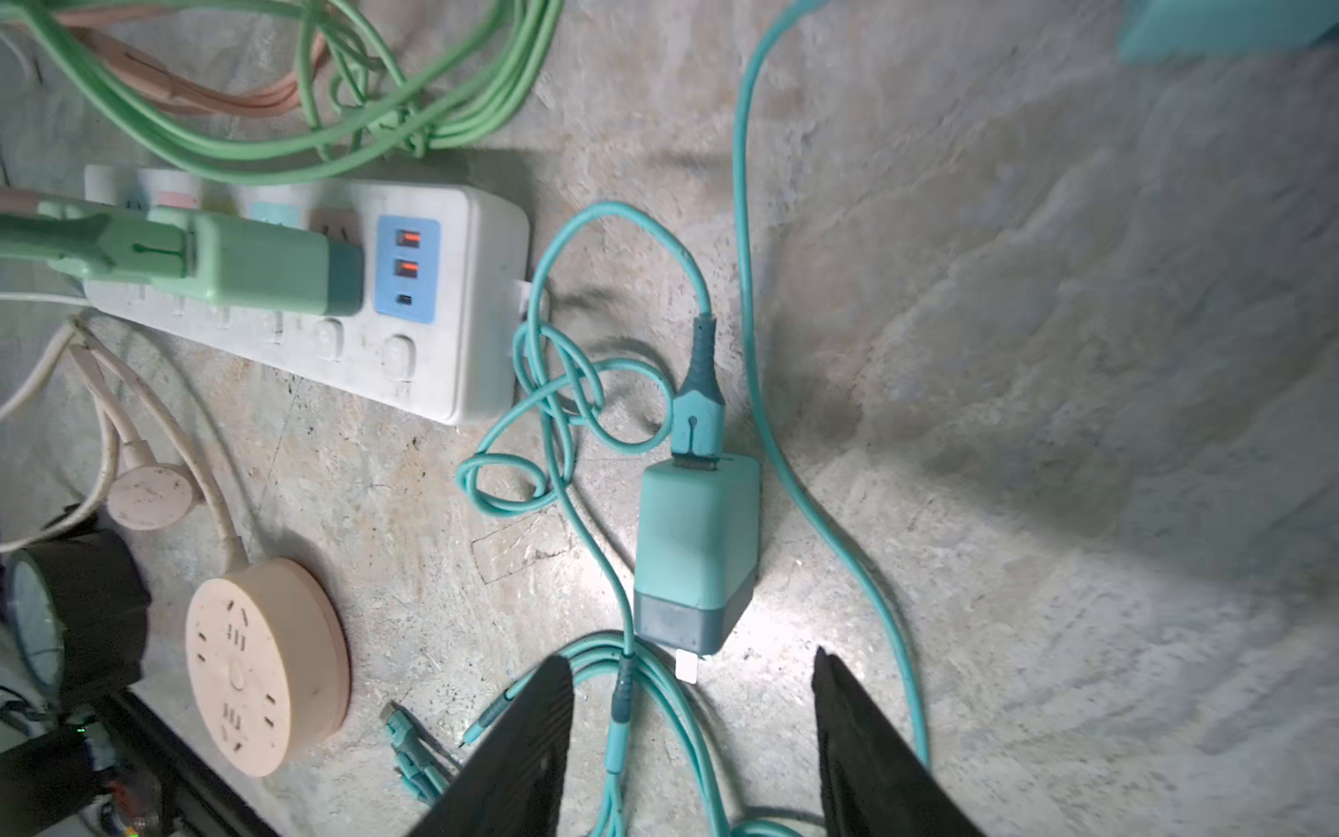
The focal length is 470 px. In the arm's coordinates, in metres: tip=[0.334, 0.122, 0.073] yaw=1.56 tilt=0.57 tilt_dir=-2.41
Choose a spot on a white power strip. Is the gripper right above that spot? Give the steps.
White power strip: at (420, 353)
Where the gripper would land: (732, 608)
Gap right in the picture ≈ -0.120 m
Gap up in the picture ≈ 0.066 m
Picture right, in the arm's axes = (cos(yaw), sin(yaw)) = (cos(1.56), sin(1.56)) = (0.011, 1.000)
Picture up, in the arm's axes = (-sin(yaw), cos(yaw)) = (-1.000, 0.011)
Move = gap right × picture right + gap up × picture up = -0.120 × (0.011, 1.000) + 0.066 × (-1.000, 0.011) = (-0.067, -0.119) m
Target = tip + move = (0.334, 0.122) + (-0.067, -0.119) = (0.267, 0.003) m
Distance to move = √((-0.067)² + (-0.119)²) = 0.137 m
Lined up (within 0.02 m)? 0.137 ≥ 0.02, so no
